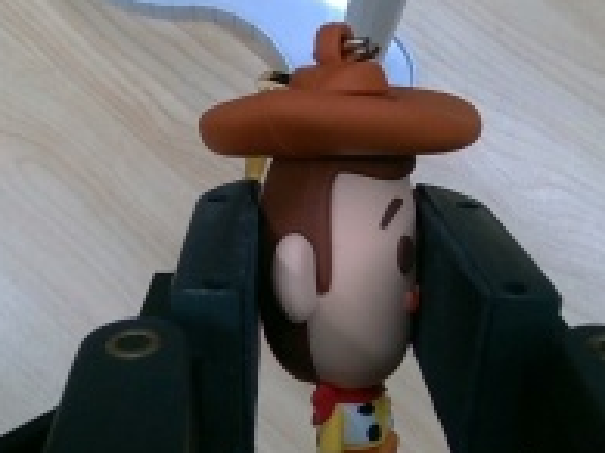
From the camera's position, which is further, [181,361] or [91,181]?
[91,181]

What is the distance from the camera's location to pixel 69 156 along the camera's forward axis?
0.325 metres

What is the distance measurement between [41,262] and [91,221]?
0.030 meters

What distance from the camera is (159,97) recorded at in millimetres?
329

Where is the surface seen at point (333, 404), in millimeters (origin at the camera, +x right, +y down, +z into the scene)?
(4, 26, 99)

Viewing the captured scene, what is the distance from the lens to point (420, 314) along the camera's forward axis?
99mm

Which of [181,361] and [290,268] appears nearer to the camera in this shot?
[181,361]

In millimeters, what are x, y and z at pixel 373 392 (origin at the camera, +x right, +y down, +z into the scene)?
(10, 24, 99)

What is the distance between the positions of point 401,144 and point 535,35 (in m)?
0.285

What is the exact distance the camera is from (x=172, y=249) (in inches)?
12.68

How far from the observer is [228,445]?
0.265 ft

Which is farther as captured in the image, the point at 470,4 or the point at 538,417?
the point at 470,4

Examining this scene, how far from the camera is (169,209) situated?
1.063 feet

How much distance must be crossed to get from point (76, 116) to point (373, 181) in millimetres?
267

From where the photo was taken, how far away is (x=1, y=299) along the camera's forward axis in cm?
31.7

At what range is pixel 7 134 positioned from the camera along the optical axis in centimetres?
32.5

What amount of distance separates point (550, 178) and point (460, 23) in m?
0.089
